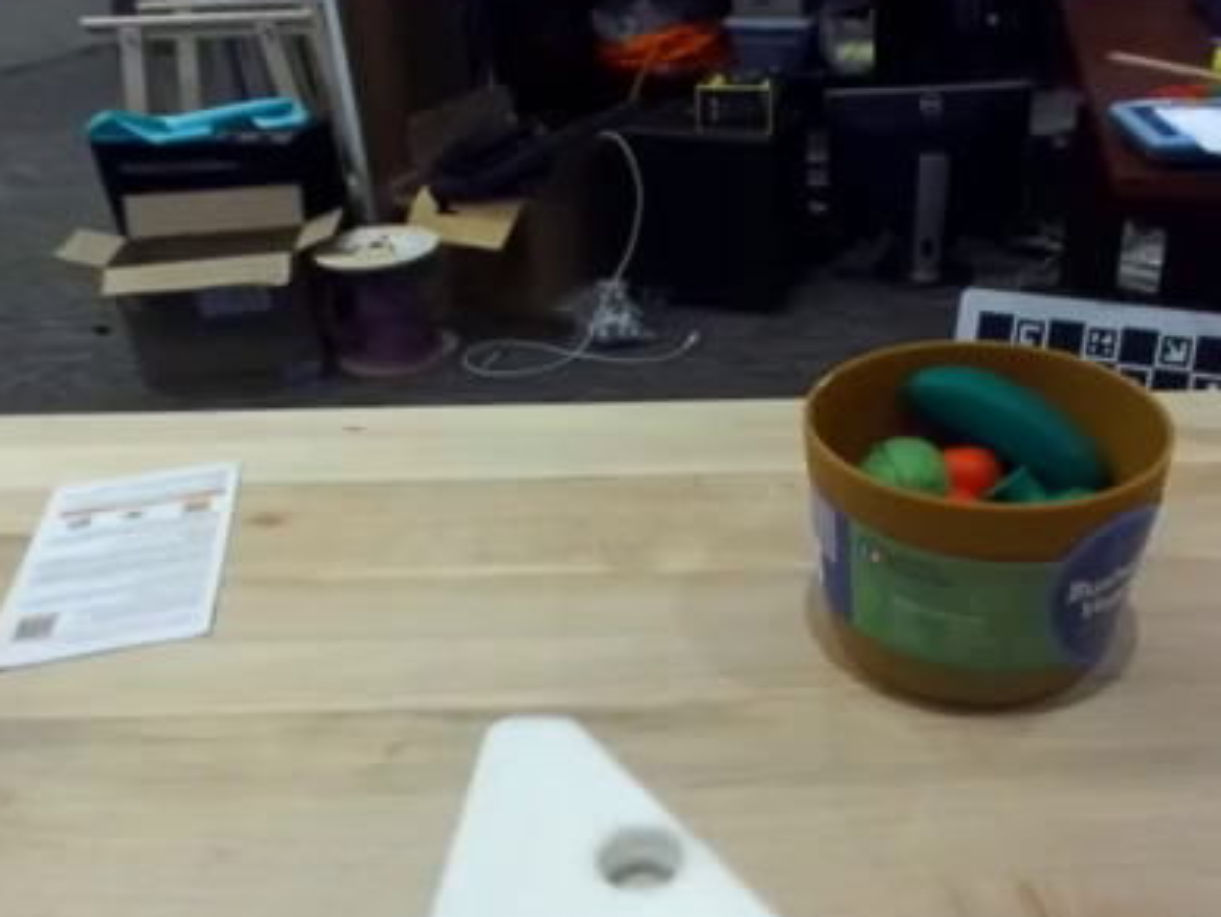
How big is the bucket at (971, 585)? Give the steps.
Real span ~ 12.3 cm
Opposite edges: (814, 524), (1150, 524)
Span in pixels = 1150 - 814 = 336 px
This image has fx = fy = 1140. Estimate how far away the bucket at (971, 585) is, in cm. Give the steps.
Depth = focal length * real span / span in pixels = 1140 * 12.3 / 336 = 41.7 cm
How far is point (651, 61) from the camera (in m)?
4.049
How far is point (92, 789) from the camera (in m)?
0.451
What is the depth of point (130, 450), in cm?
68.8
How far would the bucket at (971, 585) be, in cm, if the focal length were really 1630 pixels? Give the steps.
Depth = focal length * real span / span in pixels = 1630 * 12.3 / 336 = 59.7 cm
